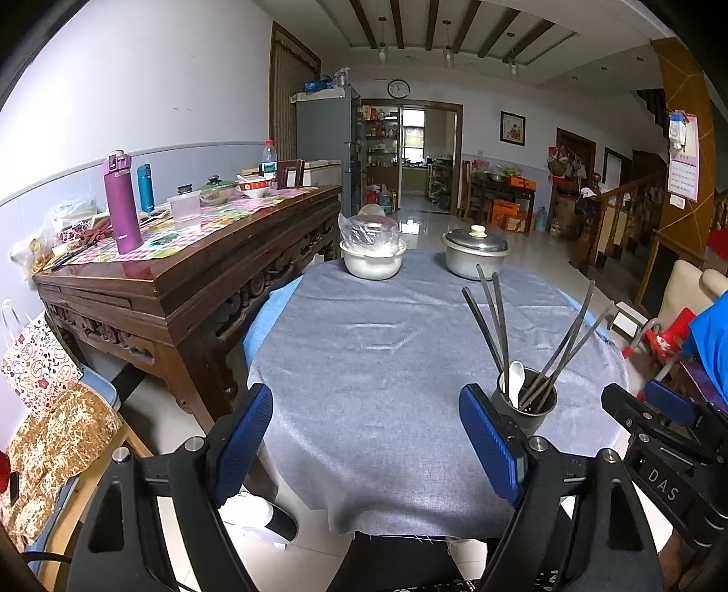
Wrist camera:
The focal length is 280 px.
- If the camera wanted to lean toward the blue bottle at [145, 171], which way would it lean, left or right?
- Left
- In standard image coordinates, is the x value of the dark wooden sideboard at [173, 315] less than half the image width?
- Yes
- Assuming grippers parked at each side edge of the image and the closer one picks things up, will the left gripper pick up the purple bottle at [132, 235]?
- Yes
- Hit the dark wooden sideboard at [173, 315] from its right side, as seen in the image: would it move toward the picture's middle?
- No
